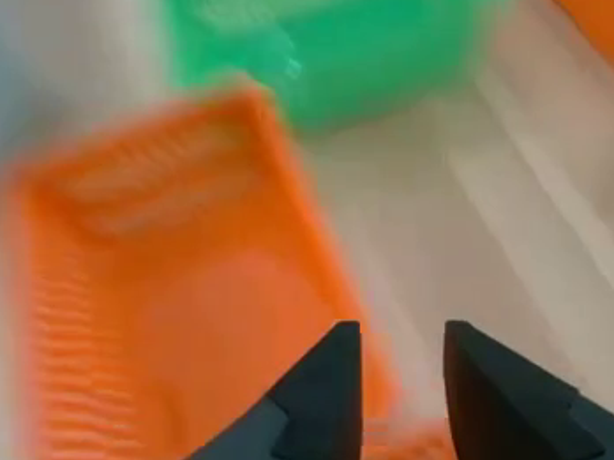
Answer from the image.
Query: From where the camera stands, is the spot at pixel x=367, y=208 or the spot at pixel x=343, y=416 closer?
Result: spot at pixel x=343, y=416
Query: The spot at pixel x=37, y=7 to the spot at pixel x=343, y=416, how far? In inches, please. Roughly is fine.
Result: 16
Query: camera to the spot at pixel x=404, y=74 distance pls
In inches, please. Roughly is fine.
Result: 11
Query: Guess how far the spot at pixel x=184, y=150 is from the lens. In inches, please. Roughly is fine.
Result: 10
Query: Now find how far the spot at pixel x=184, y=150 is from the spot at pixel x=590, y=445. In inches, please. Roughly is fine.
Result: 9
